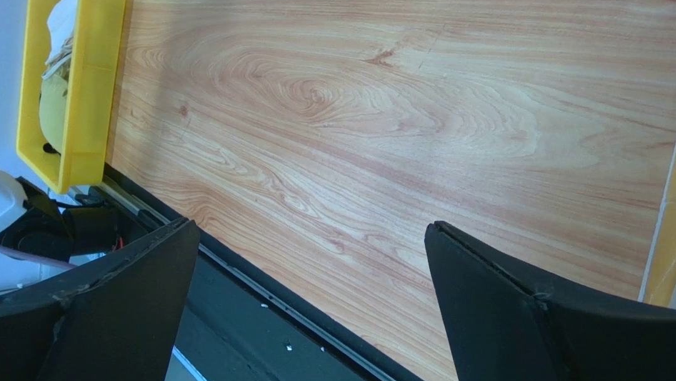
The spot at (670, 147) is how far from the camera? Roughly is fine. about 199 millimeters
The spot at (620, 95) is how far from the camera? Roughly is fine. about 209 millimeters
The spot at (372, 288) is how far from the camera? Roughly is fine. about 301 millimeters
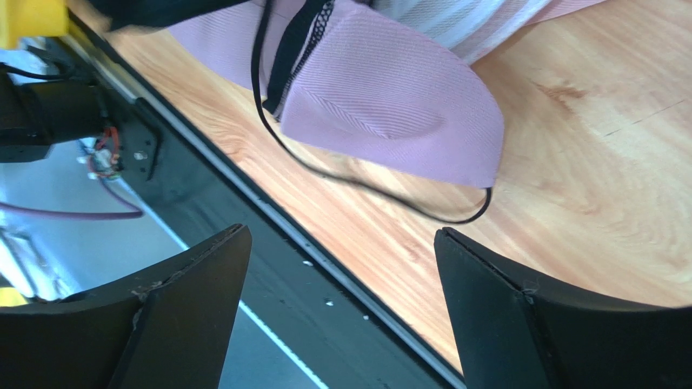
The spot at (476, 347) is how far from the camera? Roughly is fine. about 105 millimeters
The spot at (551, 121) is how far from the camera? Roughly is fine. about 194 millimeters
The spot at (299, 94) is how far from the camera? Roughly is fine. about 175 millimeters
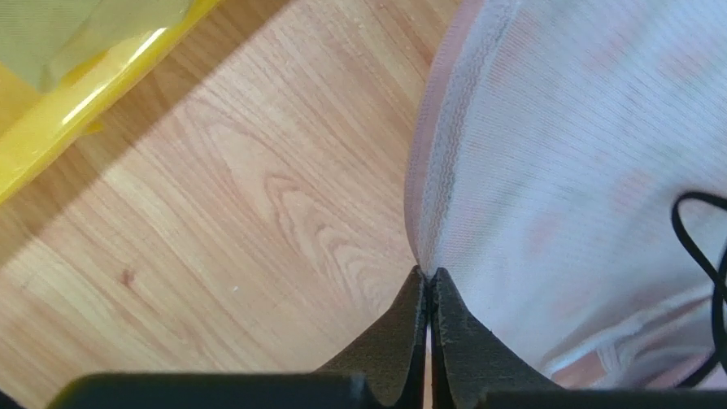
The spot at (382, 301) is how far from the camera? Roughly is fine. about 249 millimeters
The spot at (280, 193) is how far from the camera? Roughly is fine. about 234 millimeters
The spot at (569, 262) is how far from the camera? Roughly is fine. about 229 millimeters
